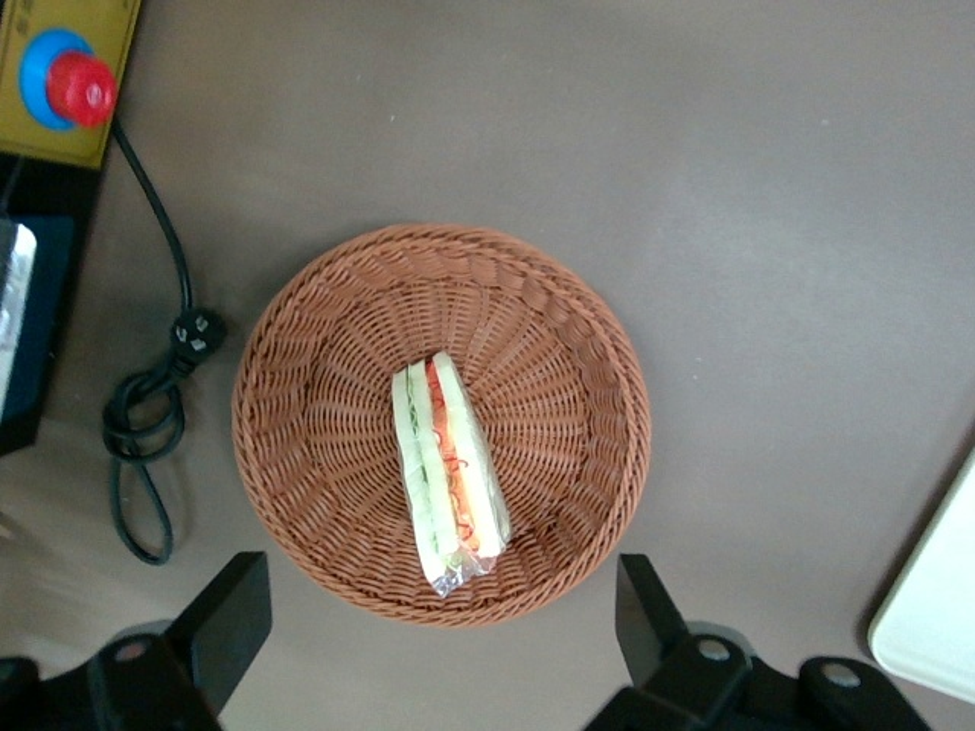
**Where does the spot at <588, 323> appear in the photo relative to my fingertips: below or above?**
above

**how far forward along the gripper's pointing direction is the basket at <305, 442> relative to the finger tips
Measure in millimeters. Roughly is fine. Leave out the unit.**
294

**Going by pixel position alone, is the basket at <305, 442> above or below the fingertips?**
above

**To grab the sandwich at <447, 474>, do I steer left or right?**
left

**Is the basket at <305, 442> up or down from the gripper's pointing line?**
down

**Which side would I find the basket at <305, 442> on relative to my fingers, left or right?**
left

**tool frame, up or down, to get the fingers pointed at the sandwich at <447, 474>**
down

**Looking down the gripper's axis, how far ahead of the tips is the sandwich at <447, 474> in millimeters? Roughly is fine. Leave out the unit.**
208

